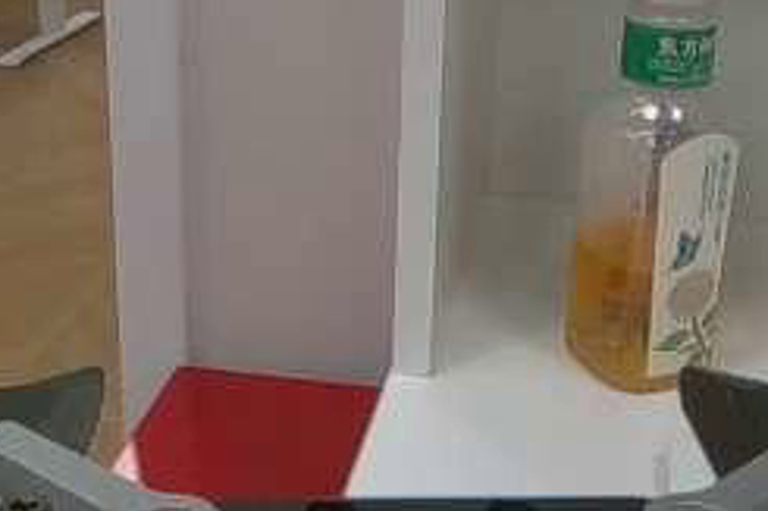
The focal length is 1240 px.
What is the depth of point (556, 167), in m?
0.79
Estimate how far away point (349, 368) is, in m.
0.87
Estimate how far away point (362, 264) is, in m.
0.85
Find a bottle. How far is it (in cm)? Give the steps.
Position in the image: (656, 186)
Edge pixels: (584, 160), (734, 177)
Span in the image = √((734 − 584)² + (177 − 160)²) = 151 px
Actual span ≈ 6.6 cm
Distance from the camera = focal length × actual span / span in the image = 1240 × 6.6 / 151 = 54.2 cm
